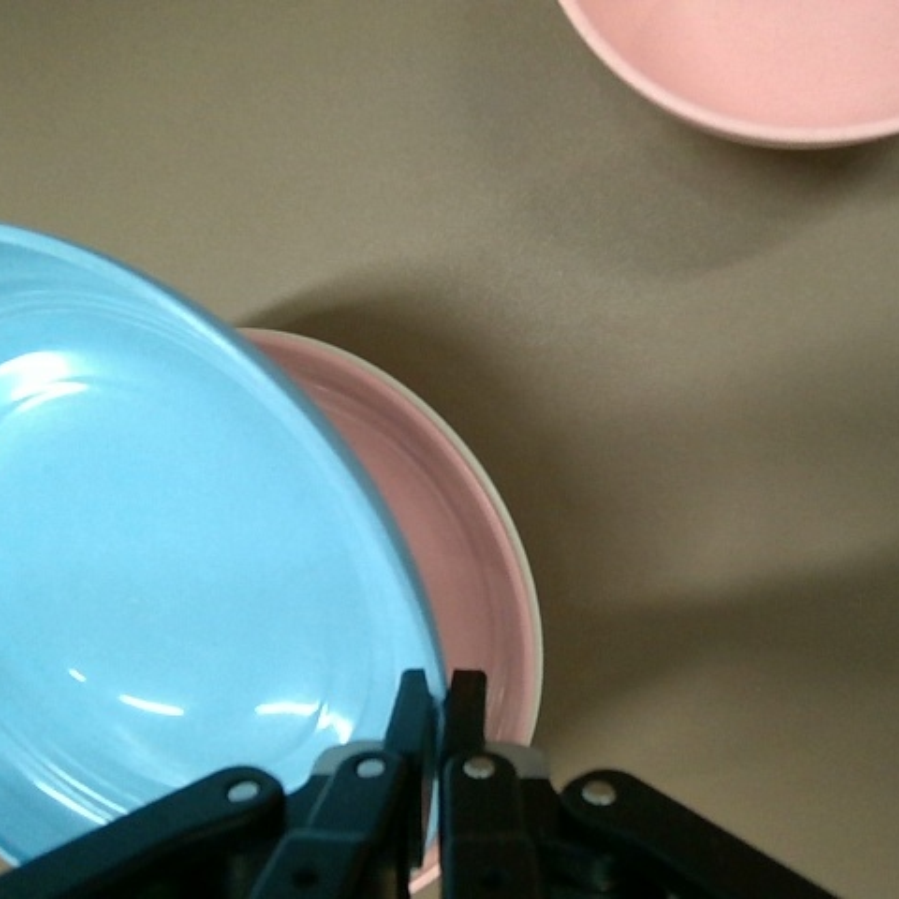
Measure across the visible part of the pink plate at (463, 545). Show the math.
Actual span ≈ 11.4 cm
Edges: (330, 344), (540, 699)
Span in the image = √((540 − 330)² + (699 − 344)²) = 412 px
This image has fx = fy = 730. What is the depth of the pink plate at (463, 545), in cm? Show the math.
Depth = focal length × actual span / span in the image = 730 × 11.4 / 412 = 20.2 cm
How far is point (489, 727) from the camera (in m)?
0.198
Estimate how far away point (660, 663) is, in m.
0.230
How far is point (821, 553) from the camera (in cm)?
21.3
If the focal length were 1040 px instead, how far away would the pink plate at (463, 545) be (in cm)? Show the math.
Depth = focal length × actual span / span in the image = 1040 × 11.4 / 412 = 28.8 cm
